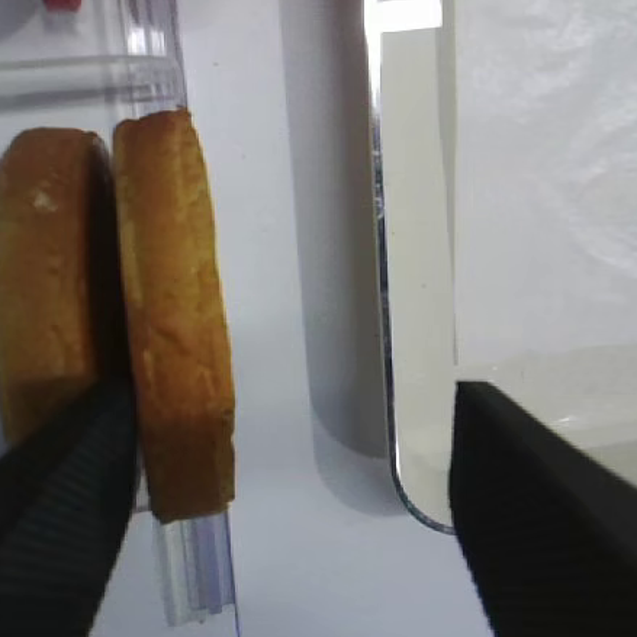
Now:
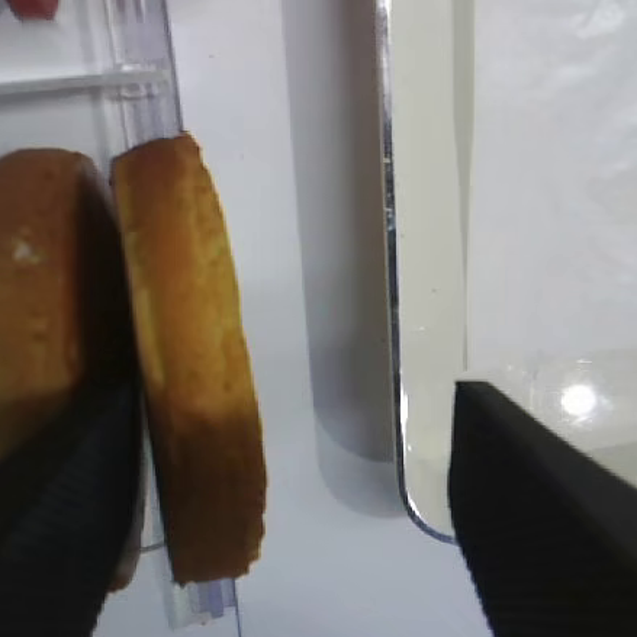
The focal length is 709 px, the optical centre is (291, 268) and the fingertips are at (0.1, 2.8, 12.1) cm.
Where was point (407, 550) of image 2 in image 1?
[403, 549]
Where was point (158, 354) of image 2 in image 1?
[138, 277]
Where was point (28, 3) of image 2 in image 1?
out of view
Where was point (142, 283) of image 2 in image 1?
[129, 217]
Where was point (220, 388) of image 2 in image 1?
[193, 308]
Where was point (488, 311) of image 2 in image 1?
[476, 307]
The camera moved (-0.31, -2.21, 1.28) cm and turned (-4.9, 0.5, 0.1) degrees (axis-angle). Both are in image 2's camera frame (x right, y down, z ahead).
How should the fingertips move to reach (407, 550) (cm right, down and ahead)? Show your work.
Match in image 1: (403, 549)
Lens distortion: small
With the camera's turn undone = (403, 549) rotated by (4.9, -0.5, -0.1) degrees = (394, 480)
Parallax in y = 480 - 550 = -70 px
Pixels from centre = 480 - 268 = 212 px
Depth = (focal length · move down - pixels from centre · move ahead) / parallax = (709 · (-2.21) - 212 · 1.28) / (-70) = (-1566.89 - 271.36) / (-70) = -1838.25 / (-70) = 26.3 cm
Right of the camera = (x - centre x) · depth / focal length = (407 - 291) · 26.3 / 709 = 4.3 cm
Down from the camera = (y - centre y) · depth / focal length = (550 - 268) · 26.3 / 709 = 10.5 cm
Offset = (right, down, depth) - fingertips = (4.3, 10.5, 26.3) - (0.1, 2.8, 12.1) = (4.2, 7.7, 14.2) cm
Between the fingers? no
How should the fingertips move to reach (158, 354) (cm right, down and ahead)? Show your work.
Match in image 1: (138, 277)
Lens distortion: small
With the camera's turn undone = (138, 277) rotated by (4.9, -0.5, -0.1) degrees = (131, 217)
Parallax in y = 217 - 354 = -137 px
Pixels from centre = 217 - 268 = -51 px
Depth = (focal length · move down - pixels from centre · move ahead) / parallax = (709 · (-2.21) - (-51) · 1.28) / (-137) = (-1566.89 - (-65.28)) / (-137) = -1501.61 / (-137) = 11.0 cm
Right of the camera = (x - centre x) · depth / focal length = (158 - 291) · 11.0 / 709 = -2.1 cm
Down from the camera = (y - centre y) · depth / focal length = (354 - 268) · 11.0 / 709 = 1.3 cm
Offset = (right, down, depth) - fingertips = (-2.1, 1.3, 11.0) - (0.1, 2.8, 12.1) = (-2.2, -1.5, -1.1) cm
Between the fingers? no
